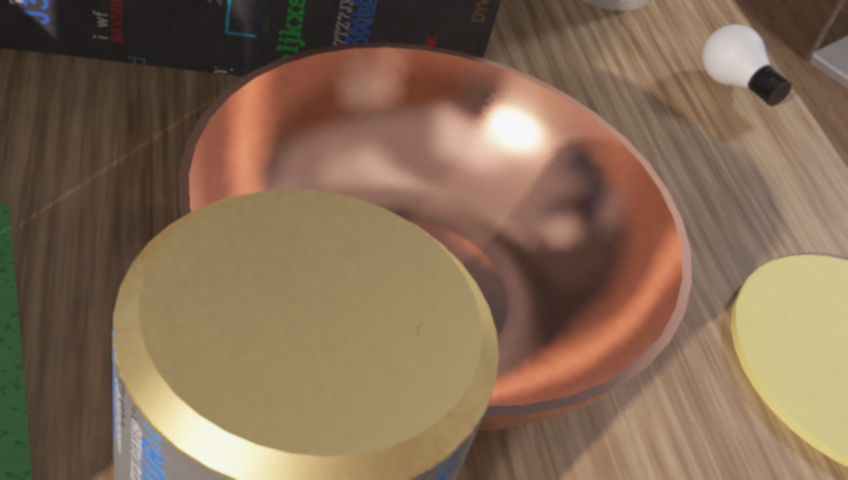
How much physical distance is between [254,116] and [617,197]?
0.127m

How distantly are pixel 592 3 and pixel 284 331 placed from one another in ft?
1.241

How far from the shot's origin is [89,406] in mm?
287

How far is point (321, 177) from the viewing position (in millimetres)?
357

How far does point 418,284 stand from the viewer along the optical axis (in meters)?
0.179

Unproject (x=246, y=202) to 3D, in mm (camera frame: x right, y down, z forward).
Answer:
(-32, -7, 185)

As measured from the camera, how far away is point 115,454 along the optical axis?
18.2 centimetres

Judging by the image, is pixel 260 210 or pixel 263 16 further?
pixel 263 16

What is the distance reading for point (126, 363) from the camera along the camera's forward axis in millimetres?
159

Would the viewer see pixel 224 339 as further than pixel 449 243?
No

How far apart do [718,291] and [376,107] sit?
0.474ft

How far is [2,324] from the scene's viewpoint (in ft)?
0.979

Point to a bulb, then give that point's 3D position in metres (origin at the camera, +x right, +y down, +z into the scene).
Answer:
(744,63), at (0.145, -0.080, 0.458)

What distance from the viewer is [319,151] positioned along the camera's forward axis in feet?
1.175

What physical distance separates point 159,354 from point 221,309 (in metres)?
0.013

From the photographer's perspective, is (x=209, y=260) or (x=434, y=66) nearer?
(x=209, y=260)

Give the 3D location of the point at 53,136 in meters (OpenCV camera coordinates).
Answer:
(-0.132, -0.037, 0.360)

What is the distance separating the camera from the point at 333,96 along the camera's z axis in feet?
1.177
